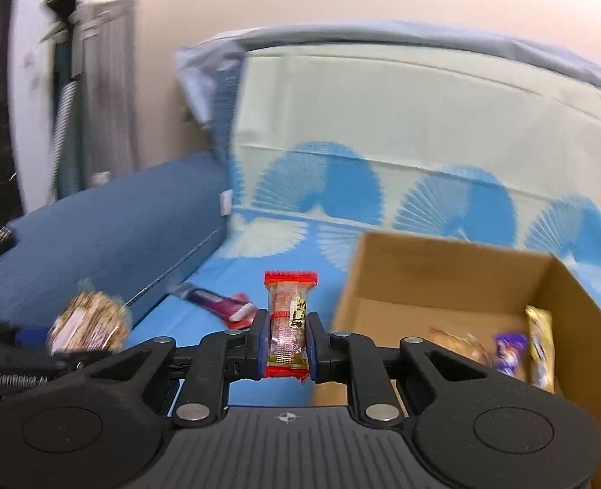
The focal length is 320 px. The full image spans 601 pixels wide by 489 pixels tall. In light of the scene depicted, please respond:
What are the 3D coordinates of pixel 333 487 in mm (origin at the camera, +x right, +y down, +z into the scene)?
(5, 37, 38)

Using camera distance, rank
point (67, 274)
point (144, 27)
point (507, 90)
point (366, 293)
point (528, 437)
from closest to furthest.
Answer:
point (528, 437), point (67, 274), point (366, 293), point (507, 90), point (144, 27)

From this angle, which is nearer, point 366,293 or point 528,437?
point 528,437

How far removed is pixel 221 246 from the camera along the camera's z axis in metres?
0.655

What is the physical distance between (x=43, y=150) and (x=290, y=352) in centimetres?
113.9

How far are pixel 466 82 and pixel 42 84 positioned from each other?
3.960 feet

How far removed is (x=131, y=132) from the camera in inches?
36.28

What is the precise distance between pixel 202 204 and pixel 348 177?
0.296 meters

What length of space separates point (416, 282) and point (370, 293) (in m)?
0.066

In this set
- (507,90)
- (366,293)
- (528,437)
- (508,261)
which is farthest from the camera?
(507,90)

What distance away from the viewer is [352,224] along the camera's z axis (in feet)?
2.162

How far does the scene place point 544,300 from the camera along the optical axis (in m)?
0.337

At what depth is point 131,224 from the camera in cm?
40.8

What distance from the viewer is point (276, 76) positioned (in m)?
0.632

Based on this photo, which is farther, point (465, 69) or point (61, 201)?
point (465, 69)

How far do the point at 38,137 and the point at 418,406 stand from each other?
47.31 inches

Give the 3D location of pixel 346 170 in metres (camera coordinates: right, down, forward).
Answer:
(0.093, -0.150, 0.639)

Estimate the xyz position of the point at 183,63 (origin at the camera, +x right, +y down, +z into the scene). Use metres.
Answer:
(-0.310, -0.489, 0.721)

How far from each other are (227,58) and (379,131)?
1.318ft

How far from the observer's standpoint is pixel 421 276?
402 millimetres

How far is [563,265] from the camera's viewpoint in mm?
306

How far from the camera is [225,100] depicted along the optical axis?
0.660 meters

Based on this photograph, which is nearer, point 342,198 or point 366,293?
point 366,293
